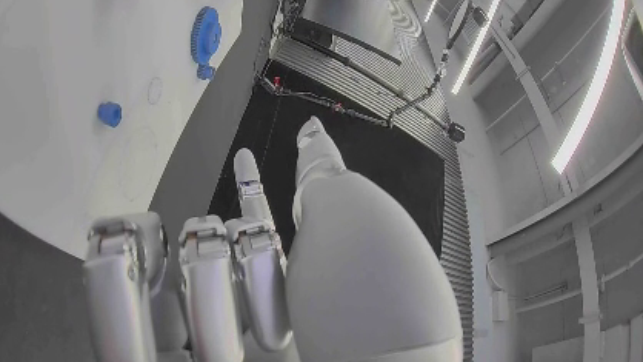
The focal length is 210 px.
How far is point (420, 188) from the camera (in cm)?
123.7
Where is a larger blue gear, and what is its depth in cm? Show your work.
Pixel: (206, 28)
Endpoints: (206, 6), (206, 63)
Apparent size = 63 - 6 = 57 px
Physical size ≈ 6.0 cm
Depth = focal length * physical size / apparent size = 210 * 6.0 / 57 = 22.1 cm
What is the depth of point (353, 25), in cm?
62.0
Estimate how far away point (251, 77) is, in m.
0.621
